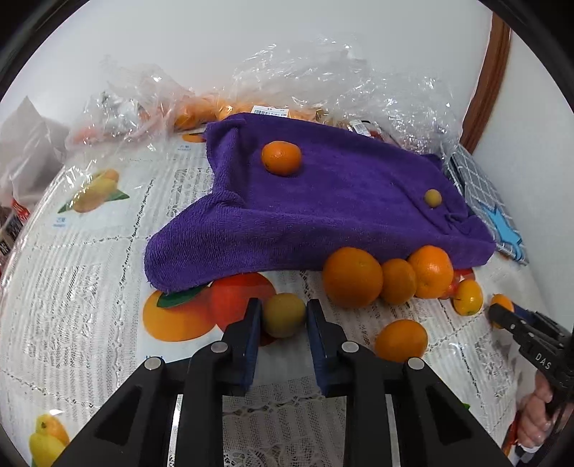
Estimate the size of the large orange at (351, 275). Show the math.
Actual size ≈ 3.8 cm
Edge pixels: (351, 247), (353, 307)
Apparent size = √((353 − 351)² + (307 − 247)²) = 60 px
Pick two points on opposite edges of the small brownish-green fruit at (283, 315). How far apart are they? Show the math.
Actual size ≈ 2.4 cm
Edge pixels: (283, 292), (283, 337)
Apparent size = 337 − 292 = 45 px
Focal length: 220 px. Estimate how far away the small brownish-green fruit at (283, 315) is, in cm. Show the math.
Depth = focal length × actual size / apparent size = 220 × 2.4 / 45 = 11.7 cm
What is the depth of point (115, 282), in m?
0.114
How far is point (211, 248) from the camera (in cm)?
12.3
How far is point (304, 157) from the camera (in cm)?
25.6
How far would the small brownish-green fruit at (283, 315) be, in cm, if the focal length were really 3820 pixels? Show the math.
Depth = focal length × actual size / apparent size = 3820 × 2.4 / 45 = 203.7 cm
